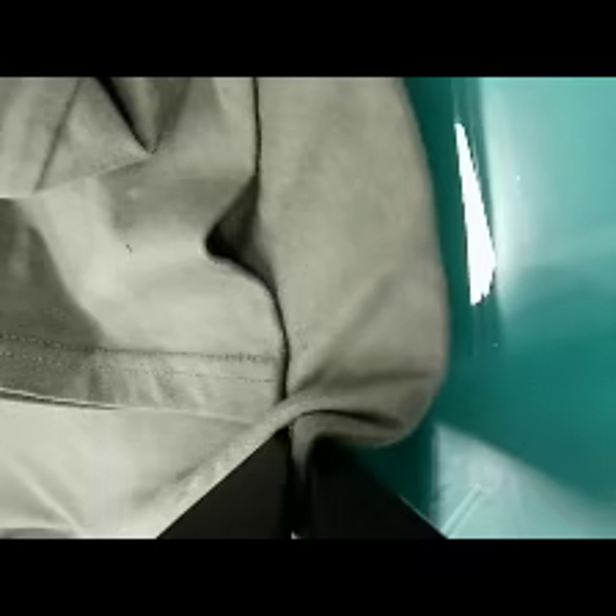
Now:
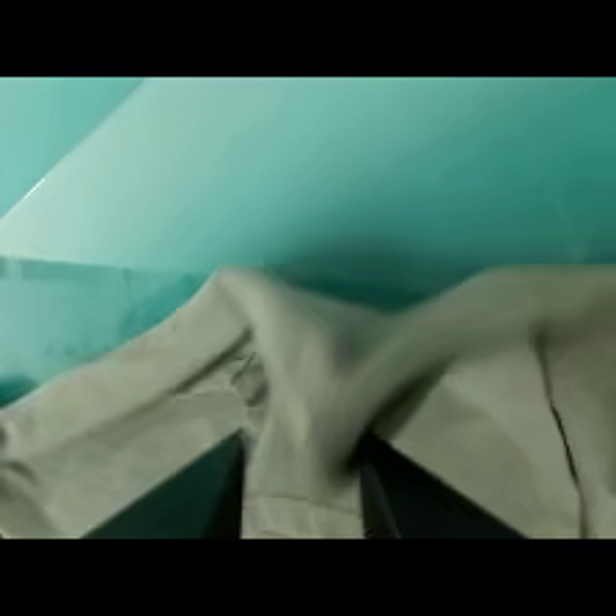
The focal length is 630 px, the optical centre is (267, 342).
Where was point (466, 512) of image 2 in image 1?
on the gripper
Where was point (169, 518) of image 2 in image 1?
on the gripper
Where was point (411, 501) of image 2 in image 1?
on the gripper
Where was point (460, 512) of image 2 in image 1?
on the gripper
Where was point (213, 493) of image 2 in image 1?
on the gripper
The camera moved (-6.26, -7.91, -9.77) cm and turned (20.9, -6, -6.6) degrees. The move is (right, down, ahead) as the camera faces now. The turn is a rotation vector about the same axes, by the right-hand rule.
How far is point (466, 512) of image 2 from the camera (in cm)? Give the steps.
Same point in image 1: it moves with the camera, so can't triangulate
Estimated depth ≈ 11.2 cm
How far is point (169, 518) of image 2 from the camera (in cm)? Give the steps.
Same point in image 1: it moves with the camera, so can't triangulate
Estimated depth ≈ 11.3 cm
